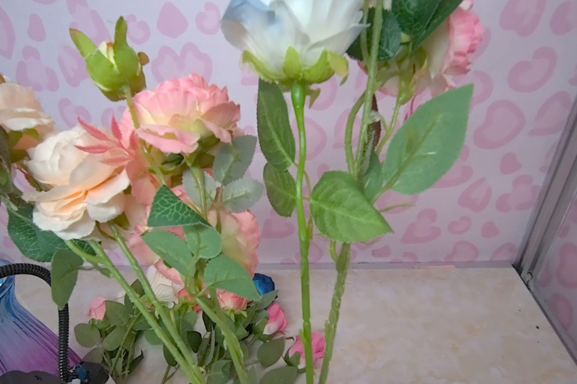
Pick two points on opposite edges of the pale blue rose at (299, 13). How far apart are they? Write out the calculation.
Physical size ~ 6.5 cm
Opposite edges: (223, 17), (361, 10)
Size in the image = sqrt((361 - 223)**2 + (17 - 10)**2) = 138 px
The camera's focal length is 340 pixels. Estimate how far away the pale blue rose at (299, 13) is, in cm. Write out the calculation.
Distance from the camera = focal length * physical size / size in the image = 340 * 6.5 / 138 = 16.0 cm
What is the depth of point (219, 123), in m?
0.18
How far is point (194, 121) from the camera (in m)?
0.17
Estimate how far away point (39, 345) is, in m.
0.46
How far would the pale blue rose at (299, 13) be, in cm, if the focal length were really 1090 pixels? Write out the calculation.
Distance from the camera = focal length * physical size / size in the image = 1090 * 6.5 / 138 = 51.3 cm
